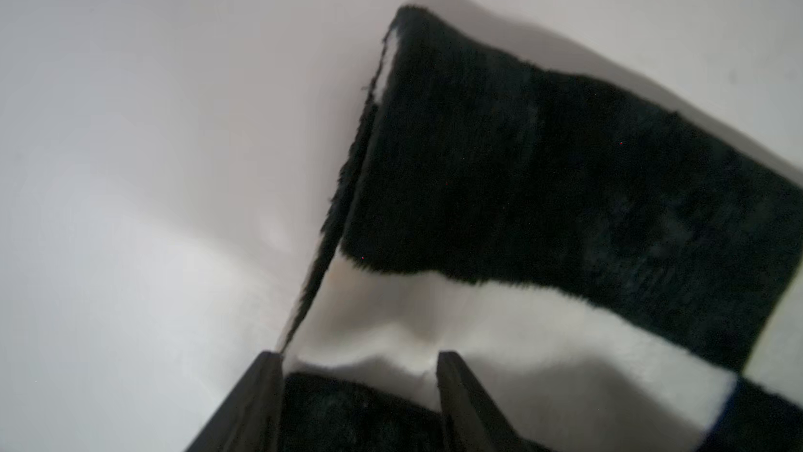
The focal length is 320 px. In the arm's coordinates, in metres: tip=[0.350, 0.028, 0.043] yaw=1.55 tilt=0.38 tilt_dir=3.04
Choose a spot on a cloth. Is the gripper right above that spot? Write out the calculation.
Cloth: at (555, 235)
Where the gripper would land: (361, 318)
Gap right in the image ≈ 0.071 m
Gap up in the image ≈ 0.030 m
Image right, in the arm's axes = (cos(yaw), sin(yaw)) = (cos(1.55), sin(1.55)) = (0.021, 1.000)
Image up, in the arm's axes = (-sin(yaw), cos(yaw)) = (-1.000, 0.021)
Move = gap right × image right + gap up × image up = 0.071 × (0.021, 1.000) + 0.030 × (-1.000, 0.021) = (-0.029, 0.072) m
Target = tip + move = (0.350, 0.028) + (-0.029, 0.072) = (0.321, 0.100) m
Distance to move = √((-0.029)² + 0.072²) = 0.078 m
Lined up (within 0.02 m)? 0.078 ≥ 0.02, so no
